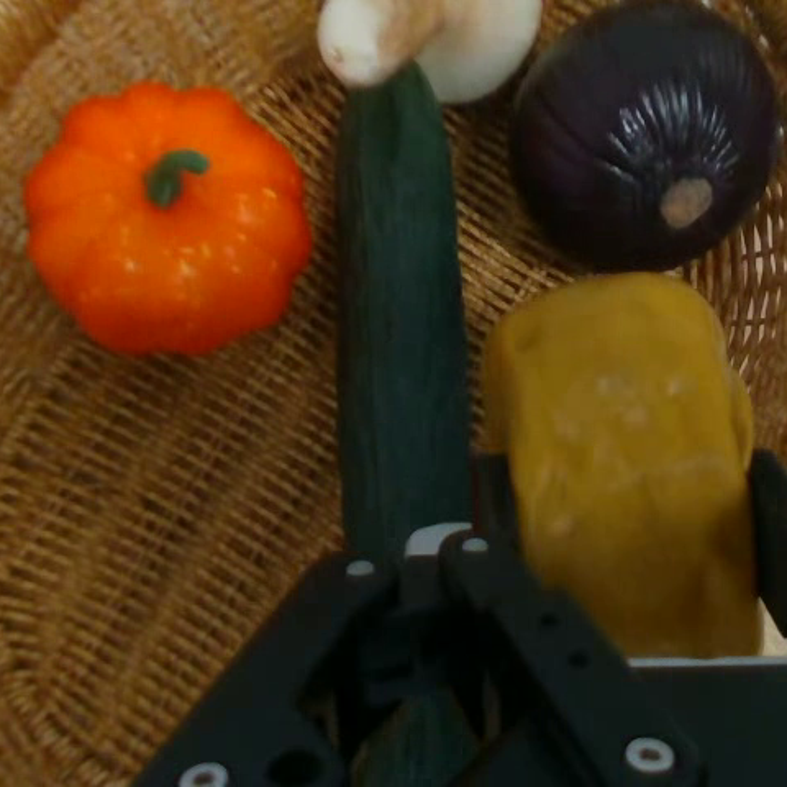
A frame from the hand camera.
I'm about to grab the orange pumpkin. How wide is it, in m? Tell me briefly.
0.076 m wide.
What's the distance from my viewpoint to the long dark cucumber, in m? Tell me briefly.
Maybe 0.274 m.
